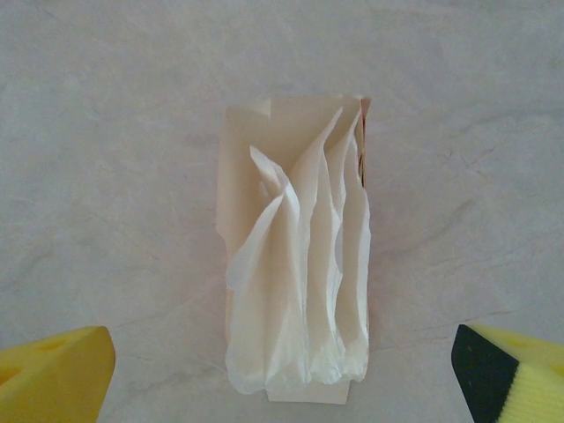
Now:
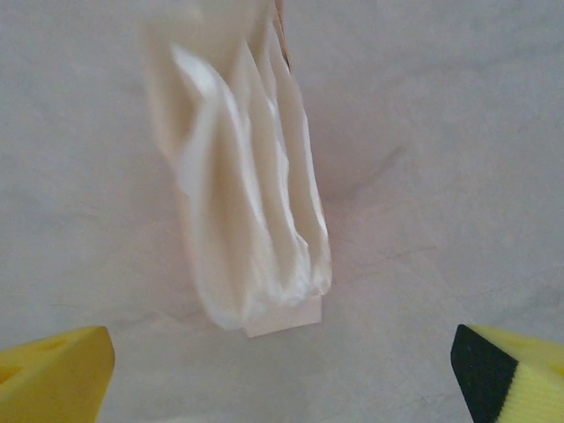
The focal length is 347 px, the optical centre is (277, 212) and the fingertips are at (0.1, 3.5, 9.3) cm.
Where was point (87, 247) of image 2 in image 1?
[151, 298]
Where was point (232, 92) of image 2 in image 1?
[300, 195]
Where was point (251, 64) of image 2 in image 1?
[323, 170]
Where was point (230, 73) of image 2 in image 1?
[300, 166]
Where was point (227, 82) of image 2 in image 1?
[296, 185]
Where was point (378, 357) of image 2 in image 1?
out of view
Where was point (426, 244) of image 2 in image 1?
[497, 308]
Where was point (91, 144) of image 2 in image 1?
[155, 196]
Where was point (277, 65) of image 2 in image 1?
[350, 174]
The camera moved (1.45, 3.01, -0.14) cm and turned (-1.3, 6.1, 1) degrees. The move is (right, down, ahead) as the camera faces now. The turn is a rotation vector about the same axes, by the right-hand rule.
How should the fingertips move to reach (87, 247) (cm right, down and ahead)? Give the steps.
Match in image 1: (151, 298)
Lens distortion: small
Without the rotation = (151, 298) rotated by (1.3, -6.1, -1) degrees = (110, 296)
Parallax in y = 296 − 247 = 49 px
Pixels from centre = 296 − 212 = 84 px
Depth = (focal length × move down − pixels from centre × move ahead) / parallax = (347 × 3.01 − 84 × (-0.14)) / 49 = (1044.47 − (-11.76)) / 49 = 1056.23 / 49 = 21.6 cm
Right of the camera = (x − centre x) × depth / focal length = (87 − 277) × 21.6 / 347 = -11.8 cm
Down from the camera = (y − centre y) × depth / focal length = (247 − 212) × 21.6 / 347 = 2.2 cm
From the fingertips = (right, down, depth) − fingertips = (-11.8, 2.2, 21.6) − (0.1, 3.5, 9.3) = (-11.9, -1.3, 12.3) cm
Would the fingertips close on that exact spot? no
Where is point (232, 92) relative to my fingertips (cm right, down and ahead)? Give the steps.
Match in image 1: (300, 195)
Lens distortion: small
Without the rotation = (300, 195) rotated by (1.3, -6.1, -1) degrees = (263, 187)
Parallax in y = 187 − 92 = 95 px
Pixels from centre = 187 − 212 = -25 px
Depth = (focal length × move down − pixels from centre × move ahead) / parallax = (347 × 3.01 − (-25) × (-0.14)) / 95 = (1044.47 − 3.5) / 95 = 1040.97 / 95 = 11.0 cm
Right of the camera = (x − centre x) × depth / focal length = (232 − 277) × 11.0 / 347 = -1.4 cm
Down from the camera = (y − centre y) × depth / focal length = (92 − 212) × 11.0 / 347 = -3.8 cm
From the fingertips = (right, down, depth) − fingertips = (-1.4, -3.8, 11.0) − (0.1, 3.5, 9.3) = (-1.5, -7.3, 1.7) cm
Would the fingertips close on that exact spot? no
